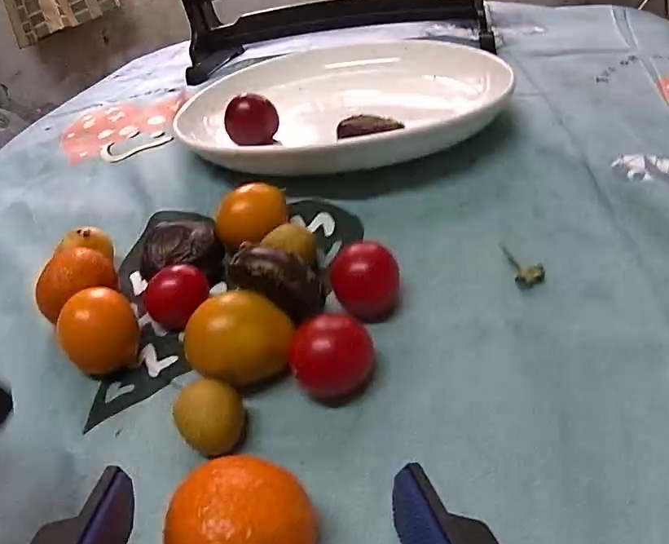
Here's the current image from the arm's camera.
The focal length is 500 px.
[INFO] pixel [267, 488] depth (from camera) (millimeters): 112
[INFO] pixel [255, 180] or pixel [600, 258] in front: pixel [600, 258]
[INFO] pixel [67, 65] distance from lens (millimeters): 1302
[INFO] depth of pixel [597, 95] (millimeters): 339
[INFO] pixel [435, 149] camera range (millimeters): 283
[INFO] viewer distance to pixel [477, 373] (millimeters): 173
